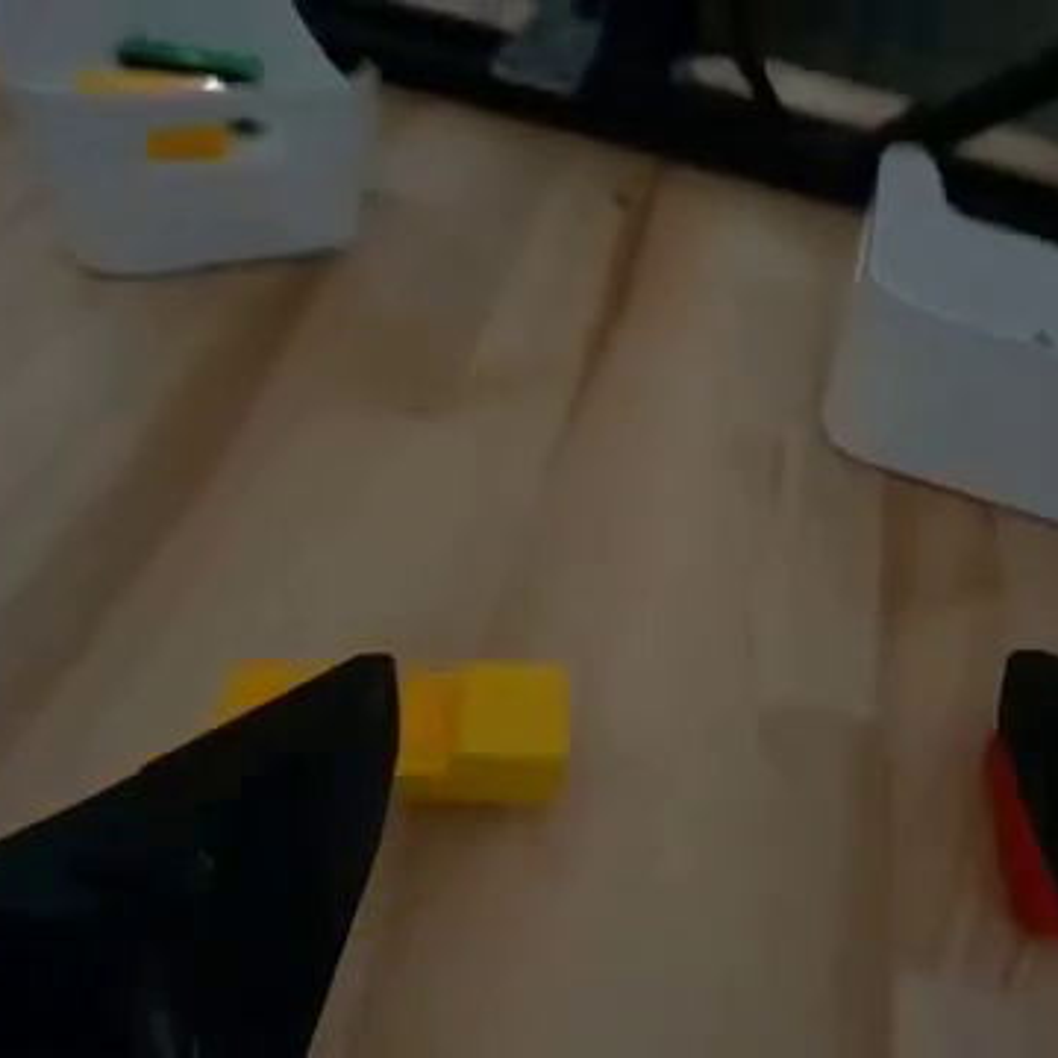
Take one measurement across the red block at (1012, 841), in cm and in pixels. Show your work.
Real size ≈ 5.4 cm
Opposite edges: (985, 771), (1049, 935)
Size in the image = √((1049 - 985)² + (935 - 771)²) = 176 px
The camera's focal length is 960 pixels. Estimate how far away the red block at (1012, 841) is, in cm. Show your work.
Depth = focal length · real size / size in the image = 960 · 5.4 / 176 = 29.5 cm
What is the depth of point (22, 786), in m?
0.25
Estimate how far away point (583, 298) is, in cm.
44.8
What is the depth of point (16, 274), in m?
0.39
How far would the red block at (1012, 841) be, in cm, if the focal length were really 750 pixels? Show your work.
Depth = focal length · real size / size in the image = 750 · 5.4 / 176 = 23.0 cm
